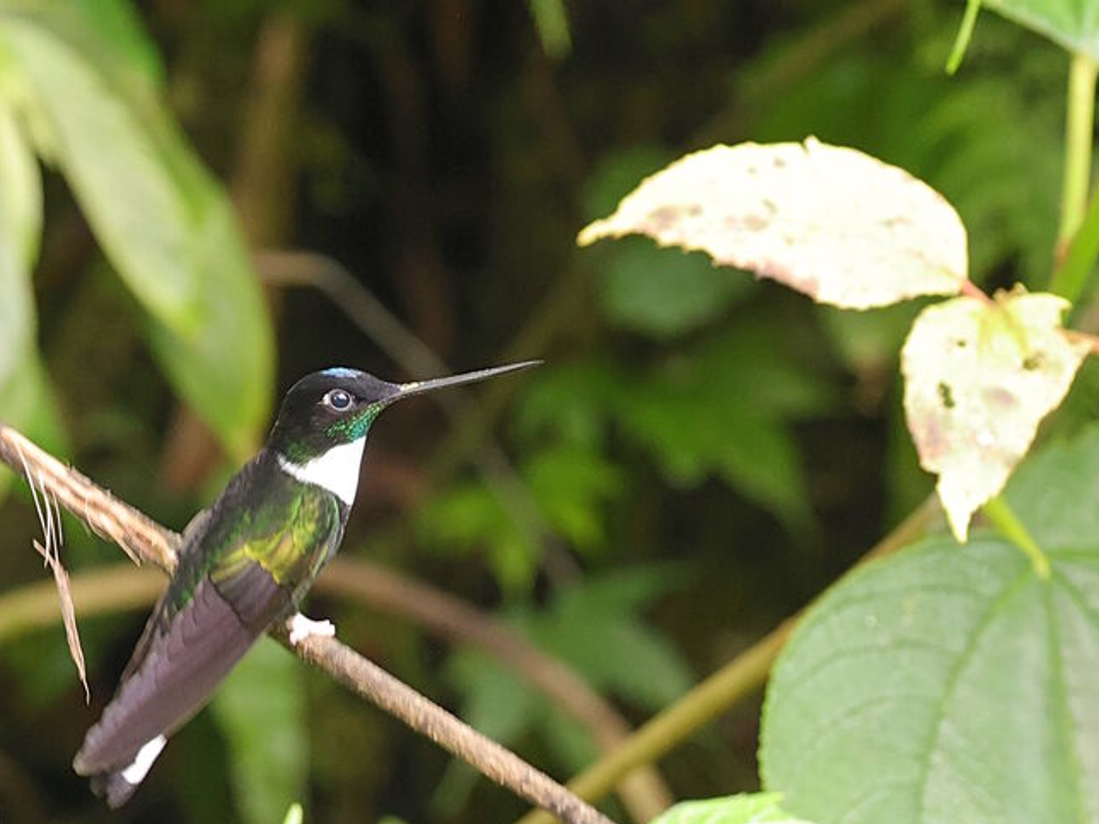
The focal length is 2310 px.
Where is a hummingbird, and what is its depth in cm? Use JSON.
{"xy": [246, 567], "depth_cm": 47.1}
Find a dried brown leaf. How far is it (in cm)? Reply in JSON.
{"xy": [804, 220], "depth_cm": 44.8}
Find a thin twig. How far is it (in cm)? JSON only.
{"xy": [671, 722], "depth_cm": 55.6}
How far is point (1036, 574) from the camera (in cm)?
53.9
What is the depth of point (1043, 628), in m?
0.533
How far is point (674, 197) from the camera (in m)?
0.446
